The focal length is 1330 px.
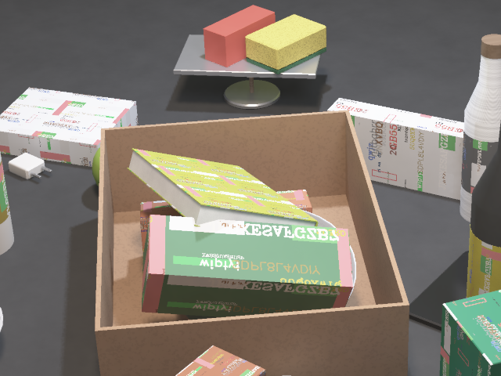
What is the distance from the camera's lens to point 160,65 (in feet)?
6.607

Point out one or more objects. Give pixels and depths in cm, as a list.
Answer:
- book (214, 190): 140.2 cm
- sponge (286, 44): 180.8 cm

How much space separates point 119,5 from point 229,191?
2.864ft

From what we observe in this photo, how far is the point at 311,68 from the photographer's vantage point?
6.002ft

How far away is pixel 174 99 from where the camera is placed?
191.6 cm

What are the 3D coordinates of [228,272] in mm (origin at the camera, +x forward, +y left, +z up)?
(1307, 21, -83)

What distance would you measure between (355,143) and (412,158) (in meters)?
0.139

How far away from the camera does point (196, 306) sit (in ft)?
4.400

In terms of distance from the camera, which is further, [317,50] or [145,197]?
[317,50]

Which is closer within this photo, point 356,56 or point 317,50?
point 317,50

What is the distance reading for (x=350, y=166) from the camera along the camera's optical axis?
1603 millimetres

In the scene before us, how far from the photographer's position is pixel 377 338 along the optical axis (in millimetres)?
1291

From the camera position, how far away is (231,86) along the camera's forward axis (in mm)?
1927

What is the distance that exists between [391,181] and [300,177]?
0.397 feet

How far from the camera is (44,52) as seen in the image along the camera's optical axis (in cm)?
207.1

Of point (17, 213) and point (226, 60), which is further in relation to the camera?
point (226, 60)

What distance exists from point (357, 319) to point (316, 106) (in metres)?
0.651

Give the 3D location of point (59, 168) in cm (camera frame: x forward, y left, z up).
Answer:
(176.1, 25.2, 2.5)
